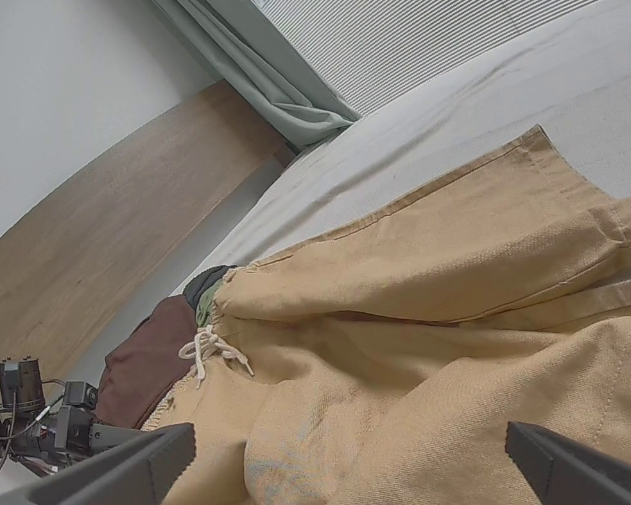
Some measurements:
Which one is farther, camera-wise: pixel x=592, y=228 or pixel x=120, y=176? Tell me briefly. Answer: Of the two, pixel x=592, y=228 and pixel x=120, y=176, the farther is pixel x=120, y=176.
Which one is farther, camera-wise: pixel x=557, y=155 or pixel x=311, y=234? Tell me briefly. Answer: Of the two, pixel x=557, y=155 and pixel x=311, y=234, the farther is pixel x=311, y=234.
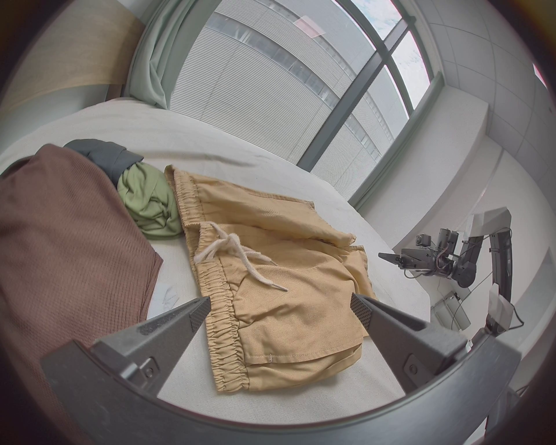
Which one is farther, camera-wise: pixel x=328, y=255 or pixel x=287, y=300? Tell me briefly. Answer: Of the two, pixel x=328, y=255 and pixel x=287, y=300, the farther is pixel x=328, y=255.
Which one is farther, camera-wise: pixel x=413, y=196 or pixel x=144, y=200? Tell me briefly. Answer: Of the two, pixel x=413, y=196 and pixel x=144, y=200, the farther is pixel x=413, y=196.
